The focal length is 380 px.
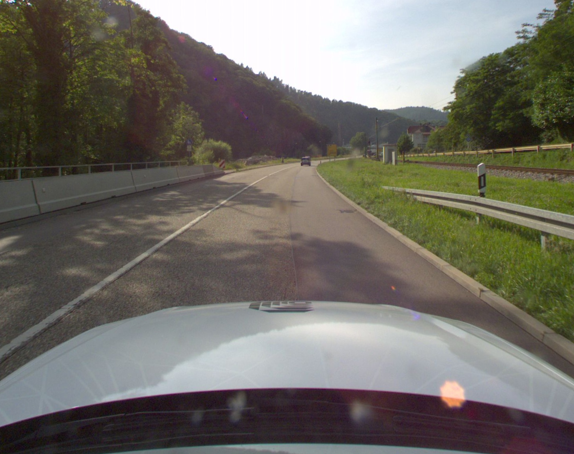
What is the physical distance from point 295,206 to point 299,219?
2.38 metres

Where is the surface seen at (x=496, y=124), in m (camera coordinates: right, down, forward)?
(24.08, -11.77, 43.62)

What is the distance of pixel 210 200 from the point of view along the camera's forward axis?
1399 centimetres

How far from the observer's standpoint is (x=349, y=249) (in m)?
6.61

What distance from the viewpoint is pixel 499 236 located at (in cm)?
597

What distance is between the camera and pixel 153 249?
665cm

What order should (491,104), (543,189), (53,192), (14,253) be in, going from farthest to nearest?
(491,104), (543,189), (53,192), (14,253)

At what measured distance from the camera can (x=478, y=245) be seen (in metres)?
5.79

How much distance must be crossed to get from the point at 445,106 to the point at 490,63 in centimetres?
725

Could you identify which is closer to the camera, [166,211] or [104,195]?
[166,211]

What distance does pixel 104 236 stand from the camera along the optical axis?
7.75 meters

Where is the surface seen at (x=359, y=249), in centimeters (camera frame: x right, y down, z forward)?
(118, 33, 656)

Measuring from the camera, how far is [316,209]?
11.6m

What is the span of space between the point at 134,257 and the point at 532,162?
32388 mm

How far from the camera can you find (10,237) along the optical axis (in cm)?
773

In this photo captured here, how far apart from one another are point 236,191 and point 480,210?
11.8 metres

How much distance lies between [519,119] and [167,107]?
36891 millimetres

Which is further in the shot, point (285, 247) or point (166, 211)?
point (166, 211)

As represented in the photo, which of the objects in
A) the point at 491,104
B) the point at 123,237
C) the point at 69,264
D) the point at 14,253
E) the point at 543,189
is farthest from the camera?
the point at 491,104

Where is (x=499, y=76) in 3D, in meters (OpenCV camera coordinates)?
(28.23, -19.69, 49.07)

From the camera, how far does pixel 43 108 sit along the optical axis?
747 inches

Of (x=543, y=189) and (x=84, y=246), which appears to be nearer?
(x=84, y=246)

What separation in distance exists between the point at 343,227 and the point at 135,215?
576 centimetres
